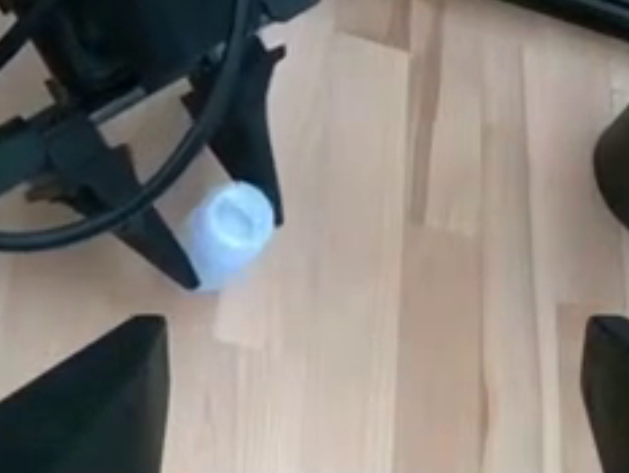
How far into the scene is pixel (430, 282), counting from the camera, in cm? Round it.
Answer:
About 46 centimetres from the camera.
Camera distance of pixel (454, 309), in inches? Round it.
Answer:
18 inches or so.
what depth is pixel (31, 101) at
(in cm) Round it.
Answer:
Looks like 41 centimetres.
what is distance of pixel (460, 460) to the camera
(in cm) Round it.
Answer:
It's about 43 centimetres away.
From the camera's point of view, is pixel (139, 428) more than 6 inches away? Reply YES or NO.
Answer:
NO
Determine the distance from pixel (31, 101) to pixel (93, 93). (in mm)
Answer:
97 millimetres or so.
